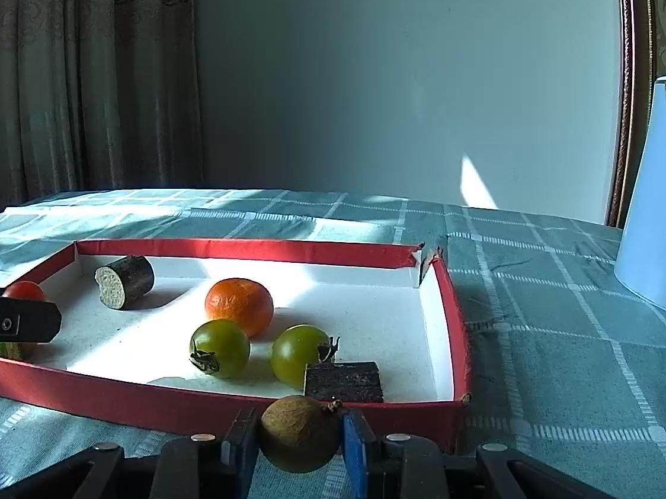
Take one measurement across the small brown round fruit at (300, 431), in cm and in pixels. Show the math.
Actual span: about 2.4 cm
Opposite edges: (300, 396), (300, 473)
Apparent span = 473 - 396 = 77 px
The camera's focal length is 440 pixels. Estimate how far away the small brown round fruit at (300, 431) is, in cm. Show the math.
Distance from the camera = focal length * actual span / apparent span = 440 * 2.4 / 77 = 13.7 cm
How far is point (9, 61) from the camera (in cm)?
75.0
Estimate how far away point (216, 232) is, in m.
0.490
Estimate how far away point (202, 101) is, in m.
1.305
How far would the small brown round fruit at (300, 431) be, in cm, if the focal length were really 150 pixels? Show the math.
Distance from the camera = focal length * actual span / apparent span = 150 * 2.4 / 77 = 4.7 cm
